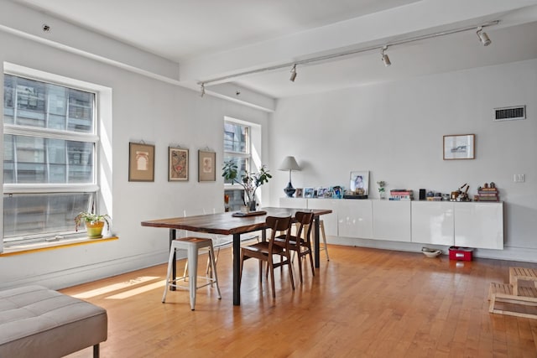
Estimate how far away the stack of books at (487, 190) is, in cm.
546.5
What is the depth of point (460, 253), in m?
5.46
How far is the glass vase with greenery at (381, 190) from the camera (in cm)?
643.8
